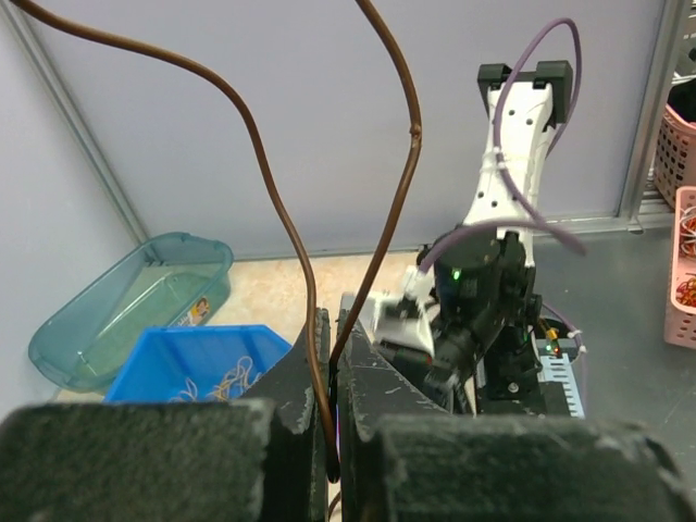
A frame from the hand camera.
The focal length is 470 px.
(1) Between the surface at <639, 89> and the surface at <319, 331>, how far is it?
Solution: 83.5 cm
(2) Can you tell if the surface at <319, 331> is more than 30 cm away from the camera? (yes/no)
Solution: no
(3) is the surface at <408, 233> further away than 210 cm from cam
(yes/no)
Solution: no
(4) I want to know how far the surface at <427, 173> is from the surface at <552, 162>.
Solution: 22.0 cm
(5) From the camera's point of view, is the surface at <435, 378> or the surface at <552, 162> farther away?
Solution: the surface at <552, 162>
